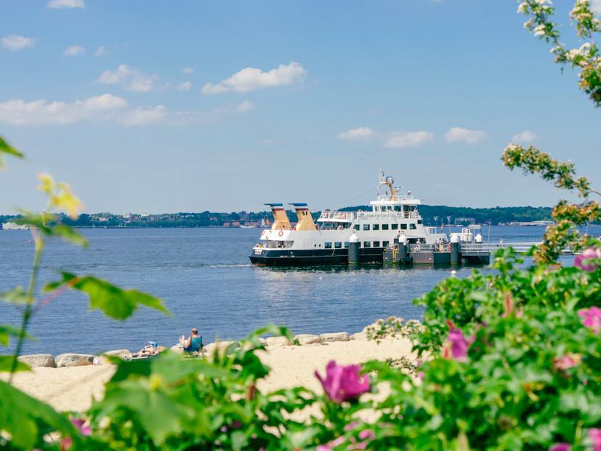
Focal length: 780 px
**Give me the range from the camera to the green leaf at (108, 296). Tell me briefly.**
Roughly 26 inches from the viewpoint.

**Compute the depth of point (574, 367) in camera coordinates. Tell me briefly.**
Around 26 inches.

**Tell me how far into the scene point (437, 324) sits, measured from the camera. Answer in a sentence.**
The camera is 28 inches from point (437, 324).

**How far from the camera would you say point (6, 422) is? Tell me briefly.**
Estimated at 25 inches.

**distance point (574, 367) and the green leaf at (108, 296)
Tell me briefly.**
Looks like 16 inches.

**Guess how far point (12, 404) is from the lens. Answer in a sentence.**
I'd estimate 25 inches.

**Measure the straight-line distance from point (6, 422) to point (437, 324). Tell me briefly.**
Just about 15 inches.

